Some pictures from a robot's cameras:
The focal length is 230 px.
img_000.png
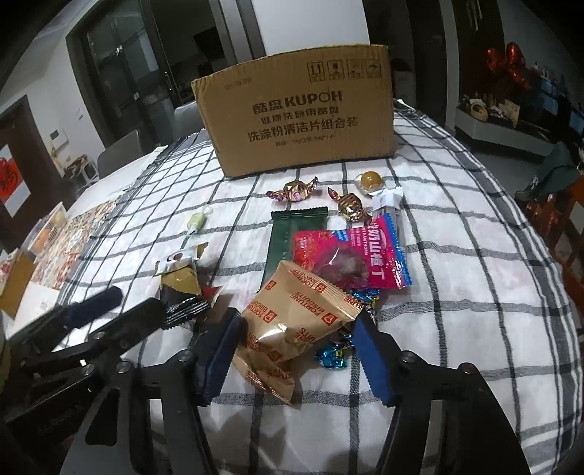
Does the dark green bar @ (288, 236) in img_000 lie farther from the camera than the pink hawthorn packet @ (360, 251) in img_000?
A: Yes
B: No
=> A
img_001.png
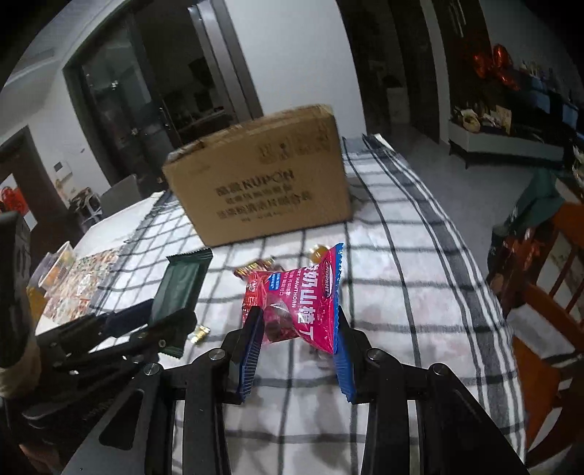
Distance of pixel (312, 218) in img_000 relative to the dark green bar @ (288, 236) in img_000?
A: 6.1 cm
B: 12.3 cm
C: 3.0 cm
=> C
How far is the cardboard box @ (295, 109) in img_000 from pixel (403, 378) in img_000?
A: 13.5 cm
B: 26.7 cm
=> B
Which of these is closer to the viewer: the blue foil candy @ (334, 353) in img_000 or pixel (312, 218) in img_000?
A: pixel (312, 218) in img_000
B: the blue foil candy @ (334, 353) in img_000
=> B
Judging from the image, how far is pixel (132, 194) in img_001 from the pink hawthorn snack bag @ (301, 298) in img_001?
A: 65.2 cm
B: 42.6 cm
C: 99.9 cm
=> C
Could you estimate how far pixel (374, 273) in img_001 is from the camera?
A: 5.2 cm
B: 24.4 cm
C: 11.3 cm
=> B
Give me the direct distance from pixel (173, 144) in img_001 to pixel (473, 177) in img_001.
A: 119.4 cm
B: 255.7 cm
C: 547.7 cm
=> B
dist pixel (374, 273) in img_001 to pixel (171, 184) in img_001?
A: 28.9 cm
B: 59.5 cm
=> A
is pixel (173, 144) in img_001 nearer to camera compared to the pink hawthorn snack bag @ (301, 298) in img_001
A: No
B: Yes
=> A
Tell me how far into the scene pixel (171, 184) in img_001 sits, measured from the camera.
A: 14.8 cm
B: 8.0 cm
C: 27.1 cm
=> C
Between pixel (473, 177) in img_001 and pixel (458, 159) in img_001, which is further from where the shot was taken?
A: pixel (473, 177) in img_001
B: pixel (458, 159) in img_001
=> B
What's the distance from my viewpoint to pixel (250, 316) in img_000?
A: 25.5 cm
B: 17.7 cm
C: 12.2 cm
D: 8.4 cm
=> C
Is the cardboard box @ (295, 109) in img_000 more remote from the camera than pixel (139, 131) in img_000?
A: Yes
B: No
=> B
